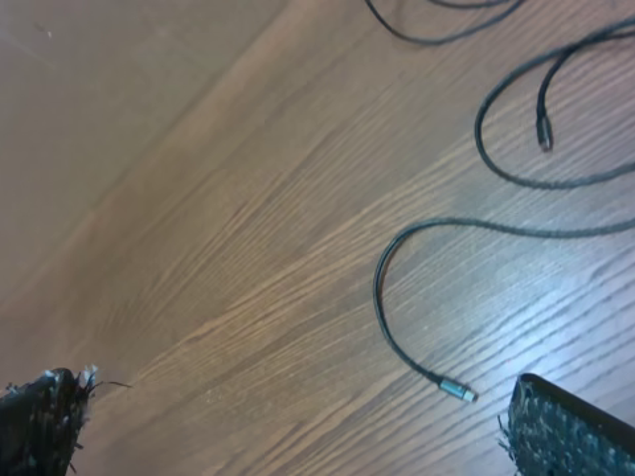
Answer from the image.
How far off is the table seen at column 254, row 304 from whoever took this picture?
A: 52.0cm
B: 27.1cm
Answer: A
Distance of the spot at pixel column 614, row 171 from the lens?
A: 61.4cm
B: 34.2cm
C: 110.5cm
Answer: B
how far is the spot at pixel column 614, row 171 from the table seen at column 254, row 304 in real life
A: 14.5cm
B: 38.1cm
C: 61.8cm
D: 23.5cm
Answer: B
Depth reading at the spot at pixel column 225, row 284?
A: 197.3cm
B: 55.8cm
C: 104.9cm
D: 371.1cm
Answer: B
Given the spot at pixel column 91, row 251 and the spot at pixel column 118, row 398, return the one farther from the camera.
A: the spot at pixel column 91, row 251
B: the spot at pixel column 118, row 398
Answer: A
